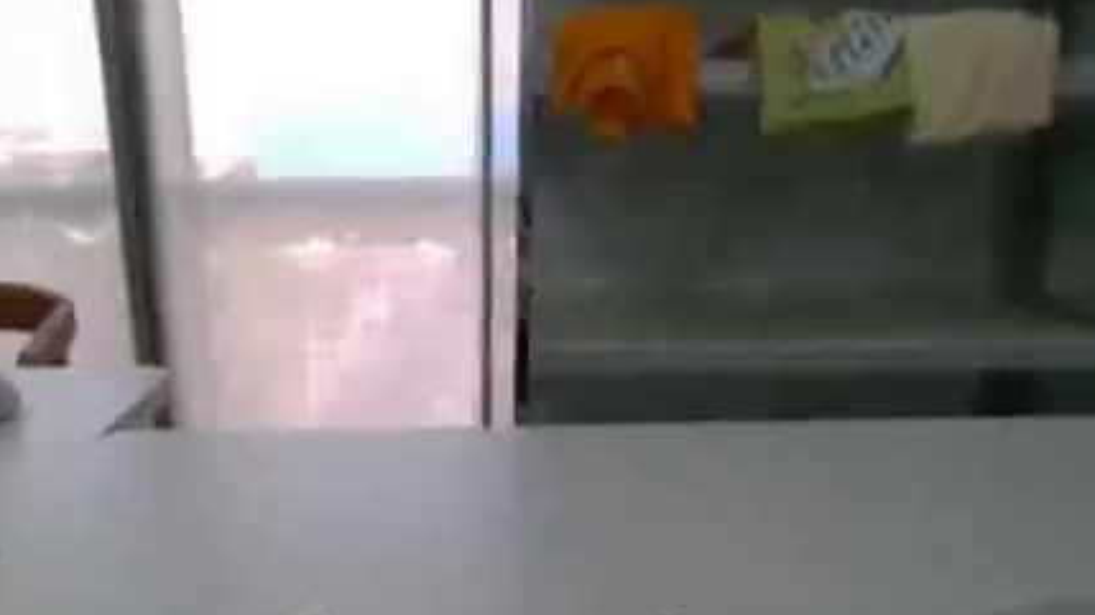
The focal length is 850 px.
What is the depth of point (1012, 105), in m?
1.074
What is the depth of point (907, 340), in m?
1.180
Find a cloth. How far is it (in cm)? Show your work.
Pixel: (626, 47)
Edges: (557, 74), (695, 74)
Span in pixels = 695 - 557 = 138 px
True span ≈ 17.2 cm
Depth = focal length × true span / span in pixels = 850 × 17.2 / 138 = 105.9 cm
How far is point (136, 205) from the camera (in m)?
1.674
